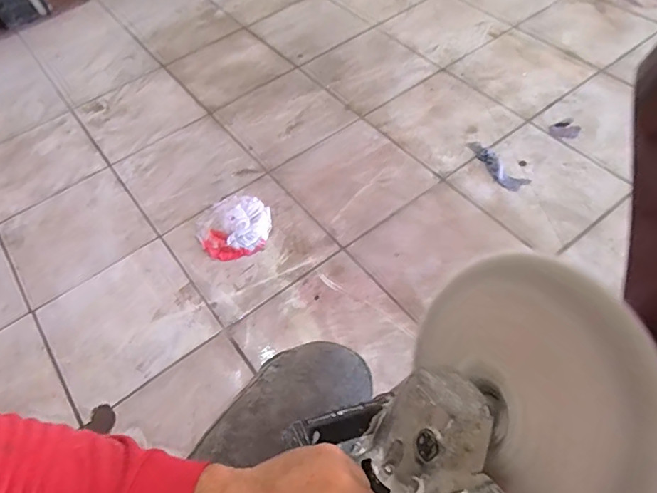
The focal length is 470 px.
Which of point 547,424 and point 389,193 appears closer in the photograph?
point 547,424

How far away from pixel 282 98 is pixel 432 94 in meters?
0.406

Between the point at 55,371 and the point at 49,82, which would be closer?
the point at 55,371

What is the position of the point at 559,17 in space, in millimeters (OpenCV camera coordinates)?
(698, -691, 1416)

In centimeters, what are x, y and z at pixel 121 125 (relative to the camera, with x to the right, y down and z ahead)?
(-56.5, -33.1, 127.9)

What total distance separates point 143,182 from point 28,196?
285 mm

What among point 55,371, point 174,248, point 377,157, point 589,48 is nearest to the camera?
point 55,371

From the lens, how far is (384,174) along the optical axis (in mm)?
1121

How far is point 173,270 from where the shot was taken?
3.276 ft

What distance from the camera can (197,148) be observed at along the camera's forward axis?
3.905 ft

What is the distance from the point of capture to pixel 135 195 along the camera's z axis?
1135 millimetres

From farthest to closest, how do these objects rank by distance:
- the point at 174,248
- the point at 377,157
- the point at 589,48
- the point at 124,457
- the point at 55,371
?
the point at 589,48 → the point at 377,157 → the point at 174,248 → the point at 55,371 → the point at 124,457

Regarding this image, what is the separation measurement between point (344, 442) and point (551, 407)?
167 mm

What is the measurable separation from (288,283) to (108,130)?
2.349 ft

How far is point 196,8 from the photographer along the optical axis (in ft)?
5.228

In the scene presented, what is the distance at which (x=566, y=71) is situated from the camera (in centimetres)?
126.5

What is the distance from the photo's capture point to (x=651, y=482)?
0.904ft

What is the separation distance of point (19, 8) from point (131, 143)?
0.785 metres

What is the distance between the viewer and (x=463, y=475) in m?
0.336

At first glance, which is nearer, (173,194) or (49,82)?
(173,194)

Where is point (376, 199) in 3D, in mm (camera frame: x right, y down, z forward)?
(110, -109, 1080)

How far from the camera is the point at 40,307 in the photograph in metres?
0.980

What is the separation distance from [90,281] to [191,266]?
0.218 metres
